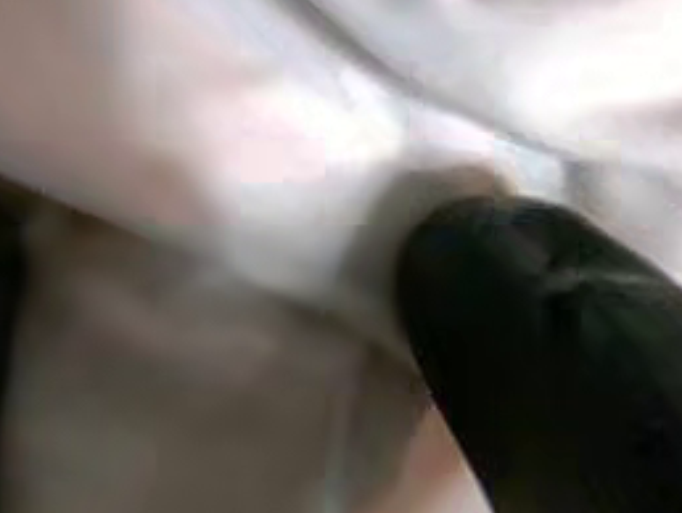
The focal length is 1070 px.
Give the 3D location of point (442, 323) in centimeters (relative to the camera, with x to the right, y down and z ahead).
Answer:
(0.8, 0.5, 9.3)

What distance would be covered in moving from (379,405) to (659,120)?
0.036 m

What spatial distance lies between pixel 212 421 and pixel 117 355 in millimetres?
10

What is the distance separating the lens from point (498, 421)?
0.283 feet

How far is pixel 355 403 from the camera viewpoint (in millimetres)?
99

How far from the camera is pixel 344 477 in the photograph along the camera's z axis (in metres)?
0.097

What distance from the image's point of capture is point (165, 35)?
90 millimetres

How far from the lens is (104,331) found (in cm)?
9.4

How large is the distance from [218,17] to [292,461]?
3.9 cm

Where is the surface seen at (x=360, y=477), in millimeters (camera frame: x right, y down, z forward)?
(1, 19, 98)

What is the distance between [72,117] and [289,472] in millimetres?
36

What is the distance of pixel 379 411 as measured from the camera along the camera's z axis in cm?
10.0

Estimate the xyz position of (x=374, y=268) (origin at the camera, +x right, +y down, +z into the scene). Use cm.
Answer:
(0.3, 0.1, 9.9)

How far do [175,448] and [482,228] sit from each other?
0.104 feet

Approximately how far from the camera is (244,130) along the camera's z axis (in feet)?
0.305

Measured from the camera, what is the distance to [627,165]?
0.104m

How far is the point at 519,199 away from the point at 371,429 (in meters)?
0.024

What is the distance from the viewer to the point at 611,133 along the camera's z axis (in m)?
0.101
